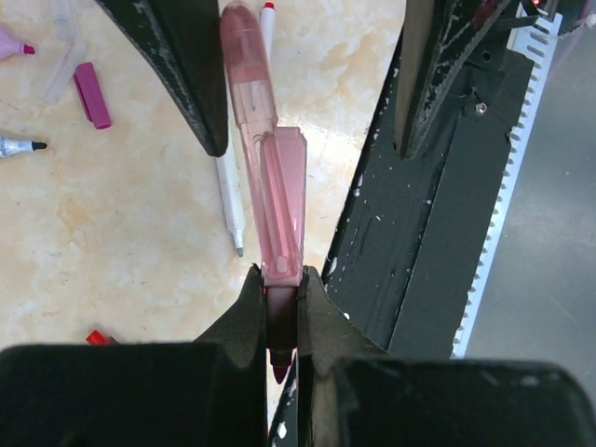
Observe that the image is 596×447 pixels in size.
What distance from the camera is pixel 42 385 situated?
0.032m

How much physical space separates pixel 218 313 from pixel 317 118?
160mm

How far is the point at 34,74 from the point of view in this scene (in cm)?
25.7

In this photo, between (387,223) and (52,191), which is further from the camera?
(387,223)

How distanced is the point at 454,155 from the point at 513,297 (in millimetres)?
127

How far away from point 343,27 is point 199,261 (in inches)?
8.10

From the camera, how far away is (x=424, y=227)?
31.8cm

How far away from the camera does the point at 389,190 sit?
1.026ft

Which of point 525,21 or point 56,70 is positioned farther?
point 525,21

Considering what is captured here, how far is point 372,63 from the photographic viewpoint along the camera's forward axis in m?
0.312

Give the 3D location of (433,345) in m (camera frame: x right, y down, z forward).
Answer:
(0.106, 0.096, 0.317)

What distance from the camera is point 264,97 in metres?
0.119

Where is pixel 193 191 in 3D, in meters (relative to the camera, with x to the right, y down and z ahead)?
(-0.074, -0.022, 0.280)

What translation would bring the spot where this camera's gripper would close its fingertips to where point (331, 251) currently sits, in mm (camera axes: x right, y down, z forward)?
(29, 2, 155)

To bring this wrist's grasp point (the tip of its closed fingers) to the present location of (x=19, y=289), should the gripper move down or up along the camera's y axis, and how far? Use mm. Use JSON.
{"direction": "down", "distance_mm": 23}

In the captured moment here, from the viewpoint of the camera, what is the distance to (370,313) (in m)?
0.308

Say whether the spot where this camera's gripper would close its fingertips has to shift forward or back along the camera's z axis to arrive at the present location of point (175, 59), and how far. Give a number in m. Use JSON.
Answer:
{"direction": "back", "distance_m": 0.055}

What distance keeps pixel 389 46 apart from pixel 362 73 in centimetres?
3.2

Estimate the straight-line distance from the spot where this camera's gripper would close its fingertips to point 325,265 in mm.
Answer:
156

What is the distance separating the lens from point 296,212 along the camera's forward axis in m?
0.119

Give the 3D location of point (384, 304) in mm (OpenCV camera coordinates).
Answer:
(66, 62, 310)

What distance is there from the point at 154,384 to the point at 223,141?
0.345 ft

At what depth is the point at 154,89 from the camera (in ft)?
0.900

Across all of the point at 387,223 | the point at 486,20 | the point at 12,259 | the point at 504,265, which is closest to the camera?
the point at 486,20

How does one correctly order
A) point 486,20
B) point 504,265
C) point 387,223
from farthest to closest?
1. point 504,265
2. point 387,223
3. point 486,20

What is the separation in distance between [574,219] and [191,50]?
364 millimetres

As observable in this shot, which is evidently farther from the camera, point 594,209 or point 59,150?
point 594,209
